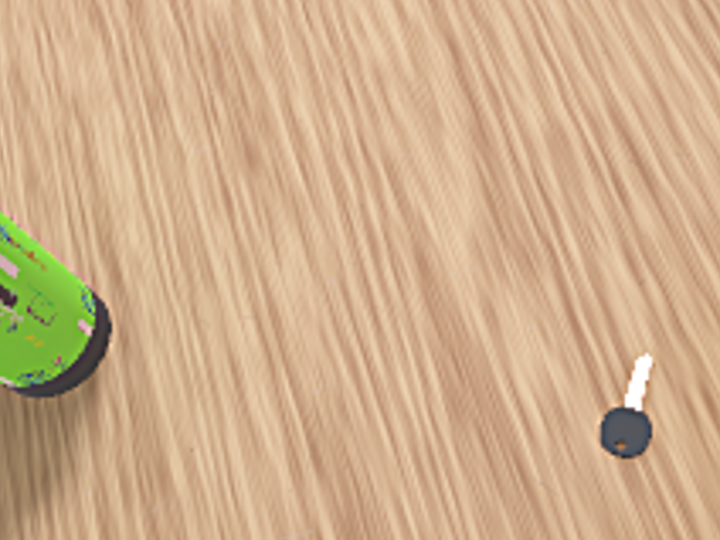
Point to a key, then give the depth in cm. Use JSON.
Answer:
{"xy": [630, 419], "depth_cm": 37.0}

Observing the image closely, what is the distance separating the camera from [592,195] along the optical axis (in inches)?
16.86

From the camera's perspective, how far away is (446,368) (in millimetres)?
407

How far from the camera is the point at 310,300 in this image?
1.449 ft

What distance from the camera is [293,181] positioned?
1.562 ft
